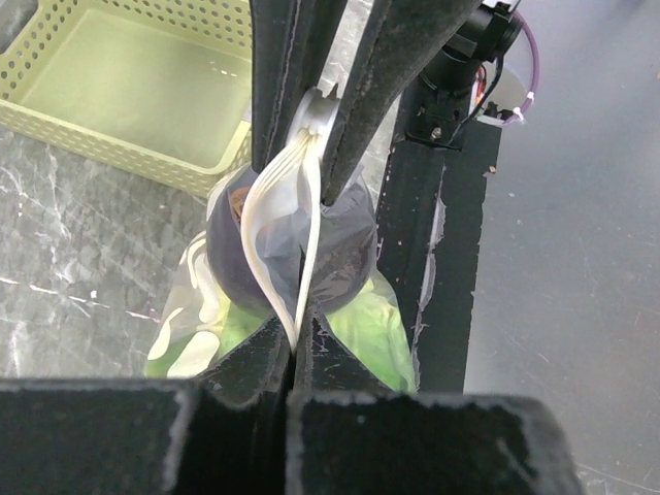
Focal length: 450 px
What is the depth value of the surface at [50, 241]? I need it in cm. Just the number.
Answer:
44.7
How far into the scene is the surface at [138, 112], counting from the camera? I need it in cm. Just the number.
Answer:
50.7
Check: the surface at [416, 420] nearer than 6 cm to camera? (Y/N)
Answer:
Y.
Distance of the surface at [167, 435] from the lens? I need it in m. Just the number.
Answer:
0.032
